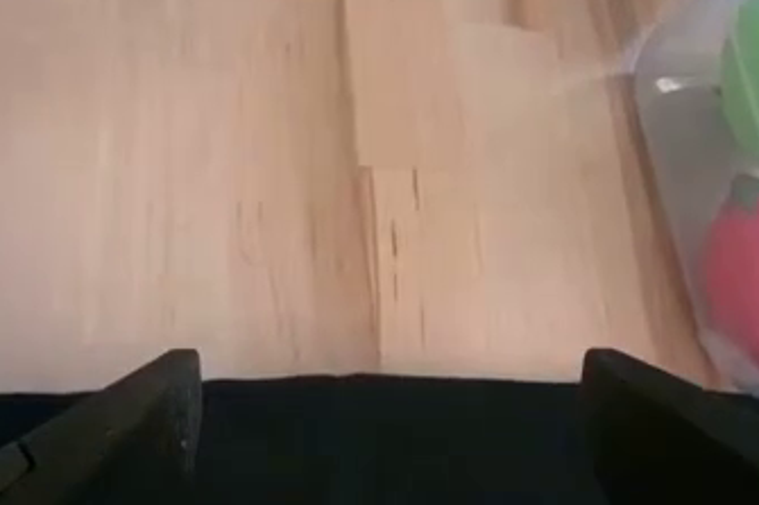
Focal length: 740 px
**Question:** the depth at the black cloth at x=386, y=497? A rough figure will do.
**Answer:** 21cm.

**Question:** How far up or down in the gripper frame must the TCP shift to be aligned with the black cloth at x=386, y=497? A rough figure will do.
**Answer:** Down 9cm.

